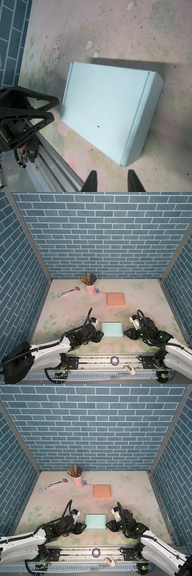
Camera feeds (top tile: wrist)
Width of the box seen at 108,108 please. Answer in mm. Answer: about 101 mm
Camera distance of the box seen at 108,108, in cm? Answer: about 14.9 cm
